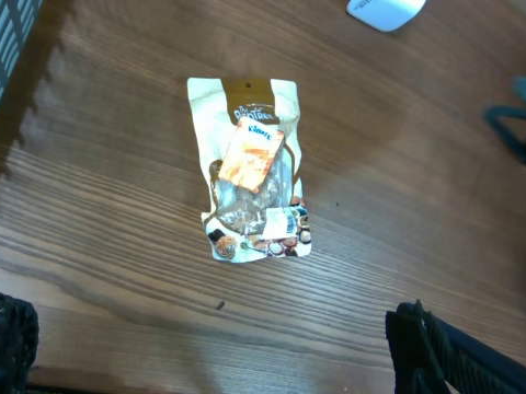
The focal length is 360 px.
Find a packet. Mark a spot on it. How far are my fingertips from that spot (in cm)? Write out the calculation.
Where the fingertips would meet: at (211, 323), depth ~ 9.5 cm
Packet: at (247, 114), depth ~ 42.5 cm
Forward = object depth - fingertip depth = 42.5 - 9.5 = 33.0 cm
Right of the fingertips ~ 3.9 cm
Down from the fingertips ~ -13.4 cm
Straight-line distance = sqrt(forward**2 + right**2 + down**2) = sqrt(33.0**2 + 3.9**2 + (-13.4)**2) = 35.8 cm
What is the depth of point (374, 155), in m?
0.521
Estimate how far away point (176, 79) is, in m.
0.423
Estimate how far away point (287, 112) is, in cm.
46.7
